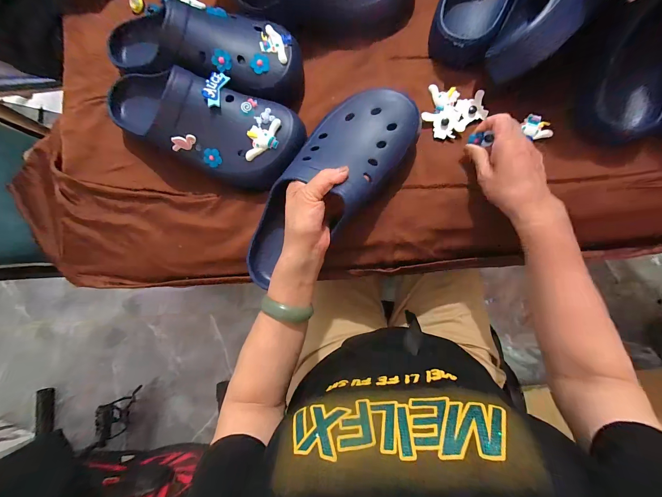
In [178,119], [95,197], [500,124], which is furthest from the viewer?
[95,197]

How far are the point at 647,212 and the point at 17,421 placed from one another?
1.91 m

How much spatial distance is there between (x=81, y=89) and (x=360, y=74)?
1.514 feet

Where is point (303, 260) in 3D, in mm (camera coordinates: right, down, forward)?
(-32, 14, 316)

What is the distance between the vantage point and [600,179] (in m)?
0.36

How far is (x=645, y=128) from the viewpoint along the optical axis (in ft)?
1.11

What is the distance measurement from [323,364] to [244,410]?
147 millimetres

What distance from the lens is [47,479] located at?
0.51 metres

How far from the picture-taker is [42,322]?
1196 mm

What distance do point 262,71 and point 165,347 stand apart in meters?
1.07

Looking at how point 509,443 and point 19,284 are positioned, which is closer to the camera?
point 509,443

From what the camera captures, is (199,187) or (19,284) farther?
(19,284)

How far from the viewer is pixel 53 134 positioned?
50.4cm

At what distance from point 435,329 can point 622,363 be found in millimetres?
219

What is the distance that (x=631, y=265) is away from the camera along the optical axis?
94.4 cm

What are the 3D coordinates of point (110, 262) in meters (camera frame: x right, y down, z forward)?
(-0.366, 0.023, 0.462)

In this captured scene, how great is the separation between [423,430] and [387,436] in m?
0.03

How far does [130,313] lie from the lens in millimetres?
1080

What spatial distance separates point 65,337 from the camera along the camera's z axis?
3.760 feet

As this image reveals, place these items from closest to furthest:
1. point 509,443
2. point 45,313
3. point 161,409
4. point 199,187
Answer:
1. point 509,443
2. point 199,187
3. point 161,409
4. point 45,313

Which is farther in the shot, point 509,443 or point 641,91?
point 641,91

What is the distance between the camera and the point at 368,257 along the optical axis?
1.294ft

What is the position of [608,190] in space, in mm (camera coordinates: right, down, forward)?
(361, -75, 362)
